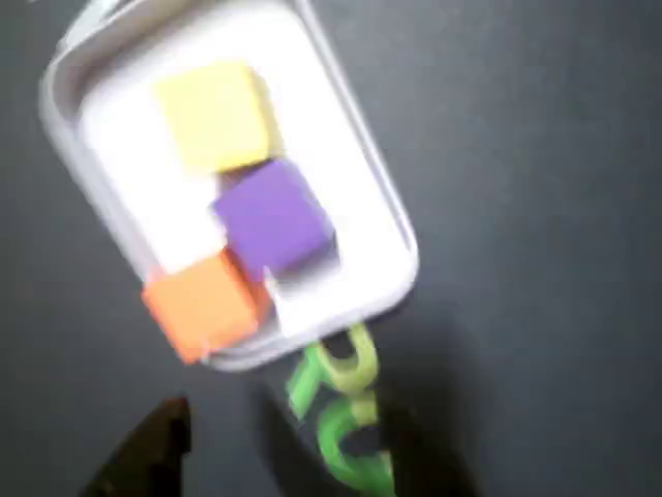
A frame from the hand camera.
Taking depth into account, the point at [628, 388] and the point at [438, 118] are 14.9 centimeters apart.
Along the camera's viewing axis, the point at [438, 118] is 14.2 centimeters out.
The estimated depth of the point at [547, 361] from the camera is 15.9 centimeters.
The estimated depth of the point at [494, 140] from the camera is 14.3 centimeters.
